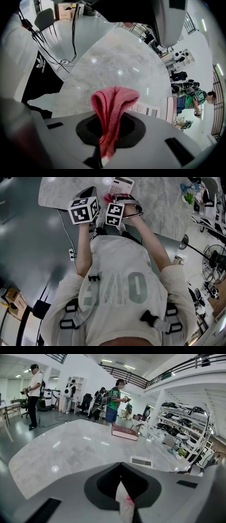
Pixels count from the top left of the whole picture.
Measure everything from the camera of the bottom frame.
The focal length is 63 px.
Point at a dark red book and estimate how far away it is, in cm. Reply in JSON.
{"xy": [125, 432], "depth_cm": 49.9}
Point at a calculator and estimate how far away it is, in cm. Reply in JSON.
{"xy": [142, 462], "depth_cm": 25.5}
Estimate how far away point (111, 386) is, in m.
2.913
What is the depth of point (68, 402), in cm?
232.4
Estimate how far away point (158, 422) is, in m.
2.501
